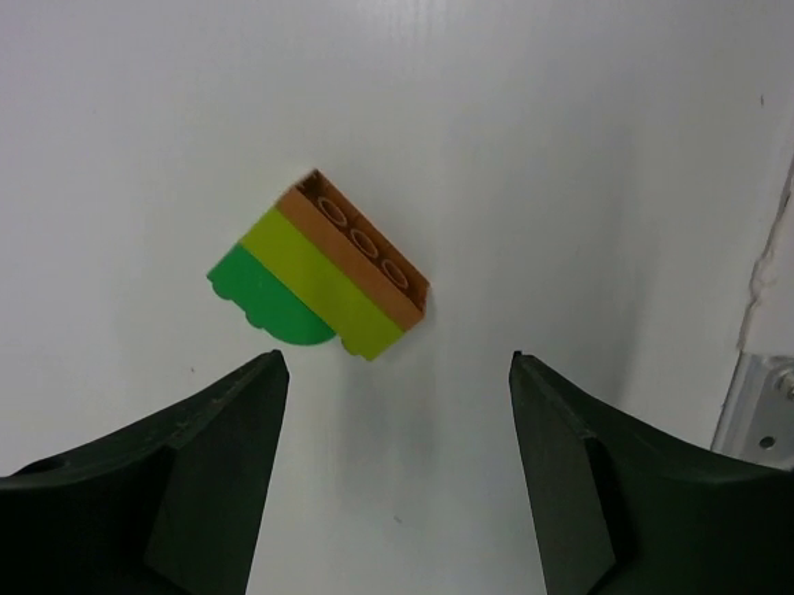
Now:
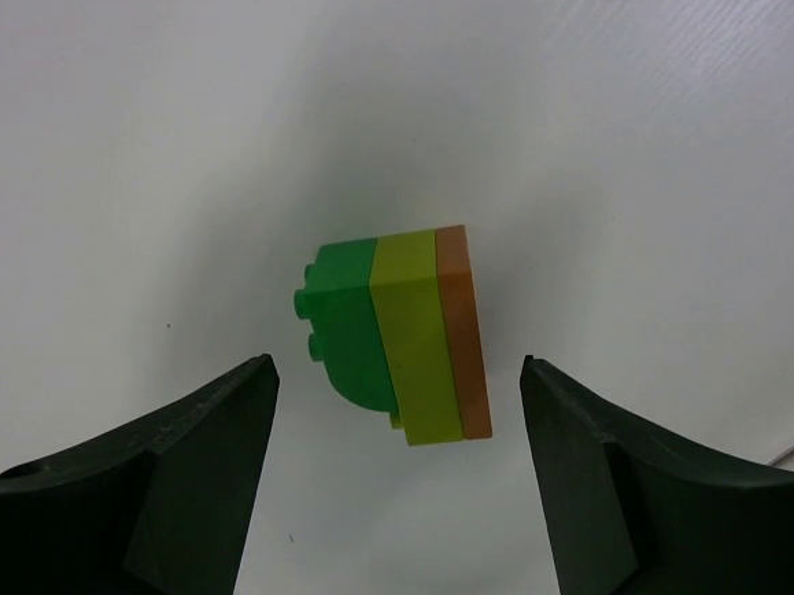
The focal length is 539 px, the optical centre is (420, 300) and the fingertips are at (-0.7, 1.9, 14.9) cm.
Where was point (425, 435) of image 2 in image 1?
[373, 347]
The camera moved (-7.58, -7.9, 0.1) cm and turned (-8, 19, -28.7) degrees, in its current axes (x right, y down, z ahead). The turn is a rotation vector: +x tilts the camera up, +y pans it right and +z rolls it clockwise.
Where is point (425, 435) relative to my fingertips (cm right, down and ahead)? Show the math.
Same point in image 1: (373, 347)
Lens distortion: small
Without the rotation = (373, 347) rotated by (8, -19, 28.7) degrees = (188, 197)
Disparity in y = 197 - 435 = -238 px
Pixels from centre = 197 - 300 = -103 px
Depth = (focal length * move down - pixels from centre * move ahead) / disparity = (539 * (-7.9) - (-103) * 0.1) / (-238) = (-4258.1 - (-10.3)) / (-238) = -4247.8 / (-238) = 17.8 cm
Right of the camera = (x - centre x) * depth / focal length = (425 - 420) * 17.8 / 539 = 0.2 cm
Down from the camera = (y - centre y) * depth / focal length = (435 - 300) * 17.8 / 539 = 4.5 cm
From the fingertips = (right, down, depth) - fingertips = (0.2, 4.5, 17.8) - (-0.7, 1.9, 14.9) = (0.9, 2.6, 2.9) cm
Between the fingers? no
